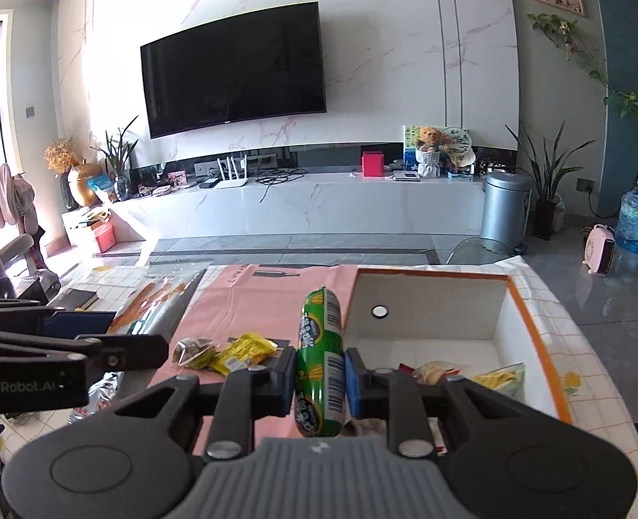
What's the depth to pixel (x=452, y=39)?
4.9 feet
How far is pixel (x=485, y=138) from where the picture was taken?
5.7 feet
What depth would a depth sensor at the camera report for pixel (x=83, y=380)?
0.3 feet
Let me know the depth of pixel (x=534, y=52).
4.7 feet
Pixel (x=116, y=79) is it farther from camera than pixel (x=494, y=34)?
Yes
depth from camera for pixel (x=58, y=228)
7.3 feet
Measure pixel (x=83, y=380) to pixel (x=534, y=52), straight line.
7.9 feet
